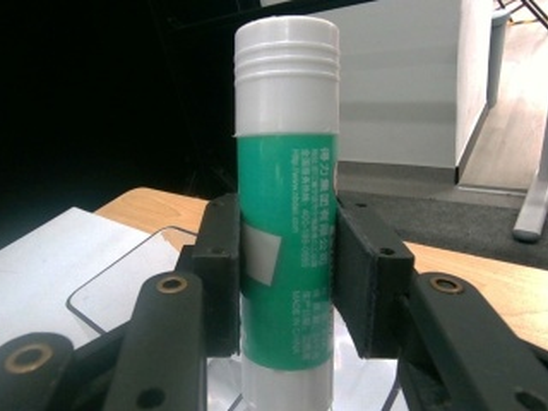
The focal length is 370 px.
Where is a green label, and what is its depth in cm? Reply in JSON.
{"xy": [286, 163], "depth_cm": 8.8}
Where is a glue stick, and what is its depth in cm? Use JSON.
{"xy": [286, 47], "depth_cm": 8.5}
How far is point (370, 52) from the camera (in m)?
1.446
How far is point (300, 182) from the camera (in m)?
0.088
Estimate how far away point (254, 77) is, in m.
0.088
